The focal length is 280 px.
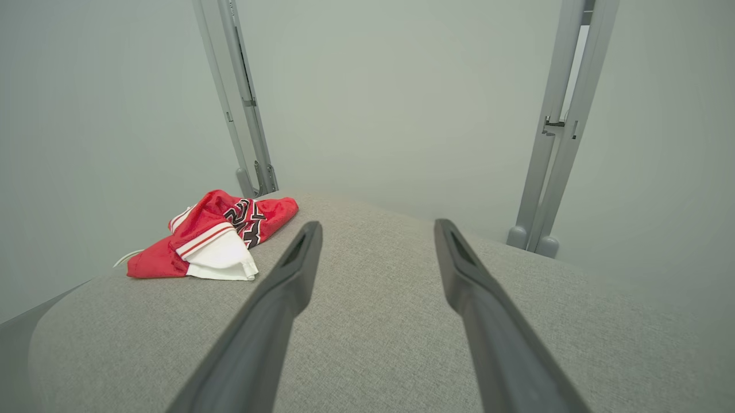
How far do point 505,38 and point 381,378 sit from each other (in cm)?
61.9

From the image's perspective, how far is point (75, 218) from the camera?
0.788 metres

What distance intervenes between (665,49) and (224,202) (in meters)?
0.742

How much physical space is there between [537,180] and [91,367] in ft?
2.579

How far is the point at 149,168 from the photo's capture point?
902 mm

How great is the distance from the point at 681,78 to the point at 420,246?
0.487 m

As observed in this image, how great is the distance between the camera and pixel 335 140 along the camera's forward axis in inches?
36.91

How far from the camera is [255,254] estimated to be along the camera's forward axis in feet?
1.419

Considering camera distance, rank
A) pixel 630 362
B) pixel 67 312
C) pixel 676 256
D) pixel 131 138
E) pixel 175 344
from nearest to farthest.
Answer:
pixel 630 362
pixel 175 344
pixel 67 312
pixel 676 256
pixel 131 138

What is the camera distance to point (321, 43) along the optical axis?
0.808m

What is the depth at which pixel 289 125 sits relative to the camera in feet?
3.425

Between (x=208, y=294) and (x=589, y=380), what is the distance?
0.421 m

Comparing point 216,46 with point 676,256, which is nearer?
point 676,256

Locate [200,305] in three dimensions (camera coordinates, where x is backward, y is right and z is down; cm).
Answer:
(-35.2, -20.9, 12.4)

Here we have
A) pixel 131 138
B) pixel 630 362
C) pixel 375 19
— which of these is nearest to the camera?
pixel 630 362

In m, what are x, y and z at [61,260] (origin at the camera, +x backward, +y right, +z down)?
(-0.784, -0.896, 0.156)

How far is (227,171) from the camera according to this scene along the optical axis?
1110 mm

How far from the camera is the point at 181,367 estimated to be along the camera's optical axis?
0.931ft

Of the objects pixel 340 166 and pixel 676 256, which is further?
pixel 340 166

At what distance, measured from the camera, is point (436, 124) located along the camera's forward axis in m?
0.705

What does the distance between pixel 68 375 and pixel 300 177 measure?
2.969ft

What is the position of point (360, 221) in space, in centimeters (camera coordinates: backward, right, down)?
(-50.2, -1.2, 2.6)

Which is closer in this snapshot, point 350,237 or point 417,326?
point 417,326
